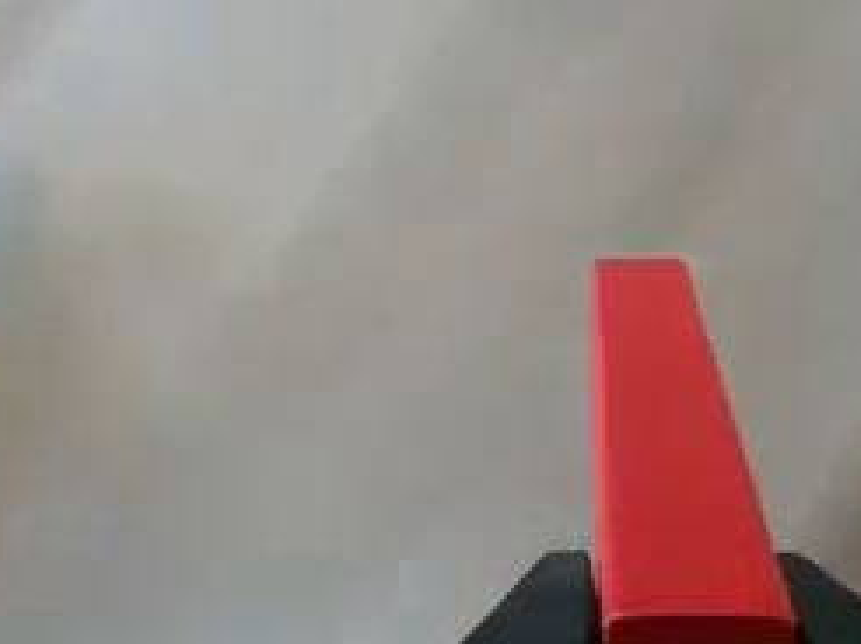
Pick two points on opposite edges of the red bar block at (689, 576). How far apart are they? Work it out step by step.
Physical size ≈ 1.5 cm
Edge pixels: (593, 580), (782, 574)
Size in pixels = √((782 - 593)² + (580 - 574)²) = 189 px
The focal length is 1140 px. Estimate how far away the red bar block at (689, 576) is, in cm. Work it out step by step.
Depth = focal length × physical size / size in pixels = 1140 × 1.5 / 189 = 9.0 cm
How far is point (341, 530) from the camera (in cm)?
25.0
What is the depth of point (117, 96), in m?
0.271
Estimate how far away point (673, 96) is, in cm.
24.4
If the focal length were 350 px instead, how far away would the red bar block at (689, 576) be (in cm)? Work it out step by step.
Depth = focal length × physical size / size in pixels = 350 × 1.5 / 189 = 2.8 cm
